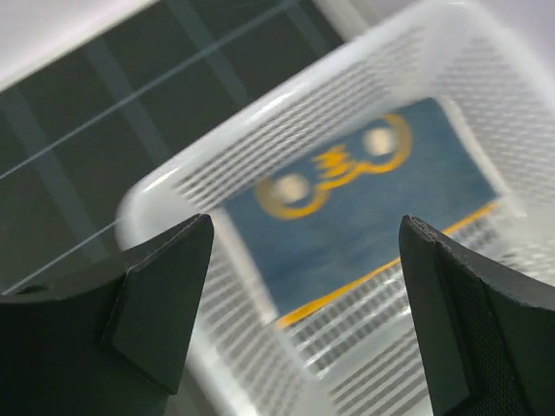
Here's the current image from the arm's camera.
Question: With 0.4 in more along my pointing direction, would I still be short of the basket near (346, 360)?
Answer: yes

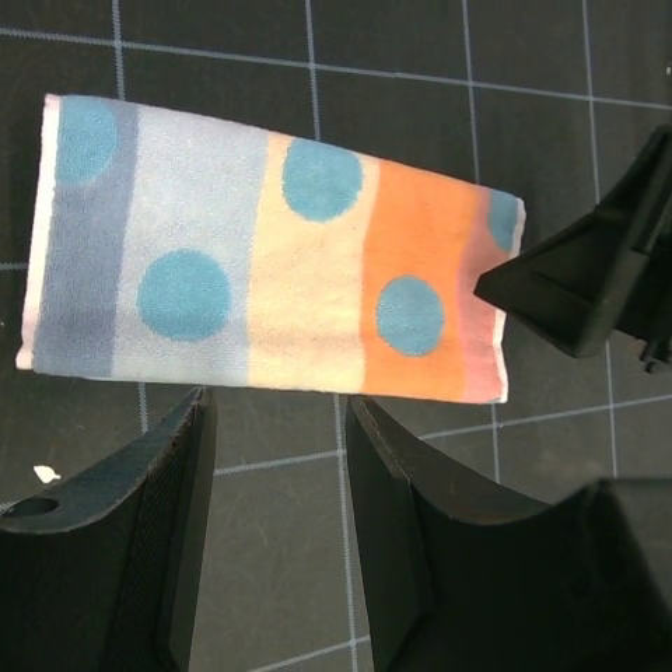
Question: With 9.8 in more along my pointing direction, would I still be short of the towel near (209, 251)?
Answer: no

